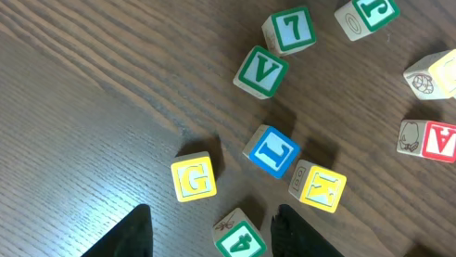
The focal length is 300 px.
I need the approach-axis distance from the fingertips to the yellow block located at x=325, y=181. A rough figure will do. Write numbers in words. eleven centimetres
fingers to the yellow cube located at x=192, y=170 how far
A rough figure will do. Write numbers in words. thirteen centimetres
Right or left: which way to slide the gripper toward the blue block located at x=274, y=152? right
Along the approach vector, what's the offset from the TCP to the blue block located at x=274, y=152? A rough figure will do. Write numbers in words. twelve centimetres
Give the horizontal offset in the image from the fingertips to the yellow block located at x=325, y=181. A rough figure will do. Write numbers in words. nine centimetres to the right
